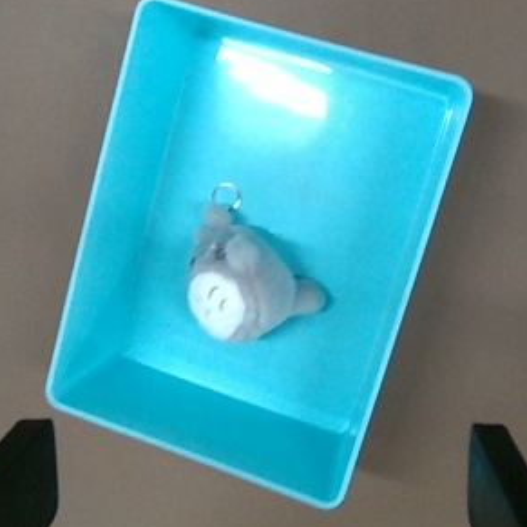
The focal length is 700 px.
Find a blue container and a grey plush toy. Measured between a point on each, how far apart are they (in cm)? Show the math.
Blue container: pixel (334, 136), depth ≈ 58.0 cm
Grey plush toy: pixel (241, 288), depth ≈ 53.0 cm
Offset across the image ≈ 13.9 cm
Depth offset = 58.0 - 53.0 = 5.0 cm
Distance = sqrt(offset across the image^2 + depth offset^2) = sqrt(13.9^2 + 5.0^2) = 14.8 cm
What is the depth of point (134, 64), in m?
0.511
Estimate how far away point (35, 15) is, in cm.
61.6
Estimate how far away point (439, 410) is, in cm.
59.1
